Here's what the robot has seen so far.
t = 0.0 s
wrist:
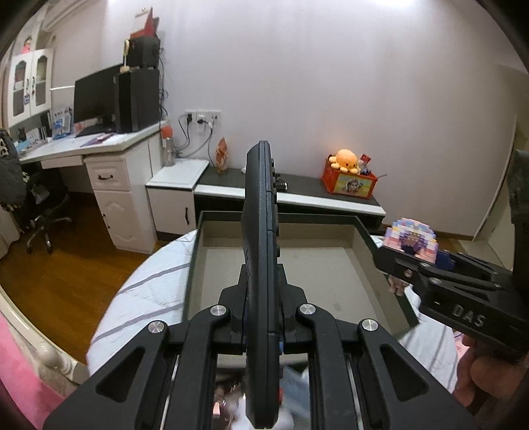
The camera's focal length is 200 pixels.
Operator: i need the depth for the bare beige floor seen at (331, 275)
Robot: 309 mm.
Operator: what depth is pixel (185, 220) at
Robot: 1190 mm.
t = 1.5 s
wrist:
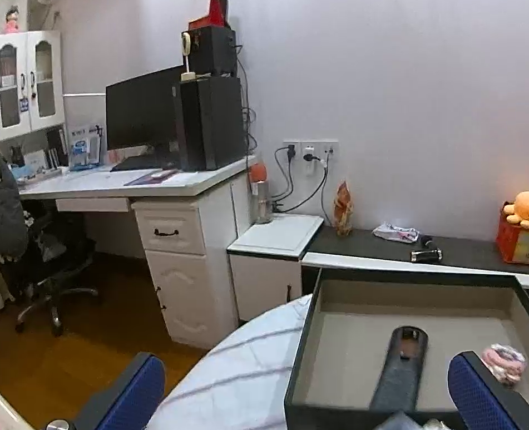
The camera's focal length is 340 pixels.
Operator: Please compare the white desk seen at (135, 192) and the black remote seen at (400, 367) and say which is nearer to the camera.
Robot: The black remote.
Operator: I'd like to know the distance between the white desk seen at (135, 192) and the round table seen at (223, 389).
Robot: 1044 mm.
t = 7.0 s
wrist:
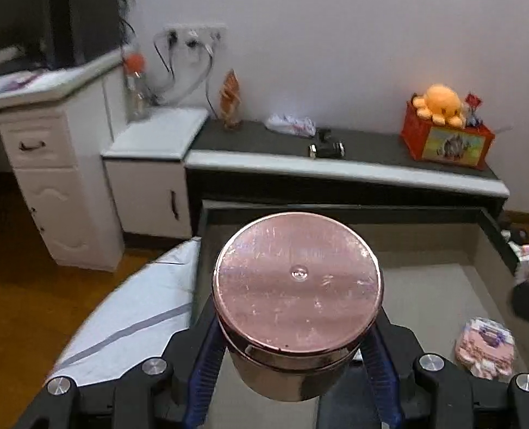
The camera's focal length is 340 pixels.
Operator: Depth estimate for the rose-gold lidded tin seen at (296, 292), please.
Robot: 82 mm.
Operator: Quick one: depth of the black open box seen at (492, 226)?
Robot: 278 mm.
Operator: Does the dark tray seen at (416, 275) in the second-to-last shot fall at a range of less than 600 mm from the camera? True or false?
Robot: True.
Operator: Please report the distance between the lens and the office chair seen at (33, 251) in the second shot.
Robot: 1490 mm.
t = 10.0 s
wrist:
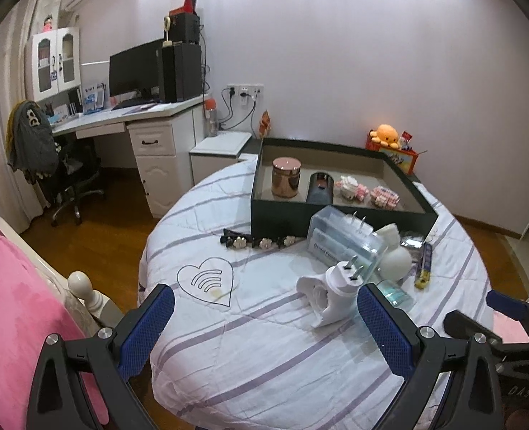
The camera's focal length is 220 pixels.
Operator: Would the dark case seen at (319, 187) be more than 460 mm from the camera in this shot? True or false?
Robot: False.
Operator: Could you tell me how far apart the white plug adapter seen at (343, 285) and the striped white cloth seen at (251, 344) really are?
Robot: 97 mm.
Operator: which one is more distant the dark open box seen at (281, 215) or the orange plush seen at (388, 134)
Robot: The orange plush.
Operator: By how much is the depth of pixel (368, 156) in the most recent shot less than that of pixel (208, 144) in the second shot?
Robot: 861 mm.
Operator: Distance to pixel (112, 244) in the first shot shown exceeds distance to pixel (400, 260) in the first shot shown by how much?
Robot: 1058 mm.
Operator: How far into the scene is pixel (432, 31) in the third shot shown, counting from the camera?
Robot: 1032 mm.
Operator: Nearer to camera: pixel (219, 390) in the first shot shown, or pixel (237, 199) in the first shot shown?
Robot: Pixel (219, 390) in the first shot shown.
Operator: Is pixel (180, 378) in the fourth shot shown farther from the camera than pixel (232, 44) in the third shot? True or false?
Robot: False.
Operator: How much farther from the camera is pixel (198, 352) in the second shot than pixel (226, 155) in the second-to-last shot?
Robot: 296 mm.
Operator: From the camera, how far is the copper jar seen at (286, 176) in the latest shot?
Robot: 341 mm.
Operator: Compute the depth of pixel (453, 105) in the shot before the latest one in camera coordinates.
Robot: 1009 mm.
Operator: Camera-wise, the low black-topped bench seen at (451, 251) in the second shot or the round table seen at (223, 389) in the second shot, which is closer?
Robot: The round table.
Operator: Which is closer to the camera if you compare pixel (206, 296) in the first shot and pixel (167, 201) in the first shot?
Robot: Pixel (206, 296) in the first shot.
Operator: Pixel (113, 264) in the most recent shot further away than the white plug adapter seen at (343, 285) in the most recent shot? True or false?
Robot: True.
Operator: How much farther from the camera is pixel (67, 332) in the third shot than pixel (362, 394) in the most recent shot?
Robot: 838 mm.
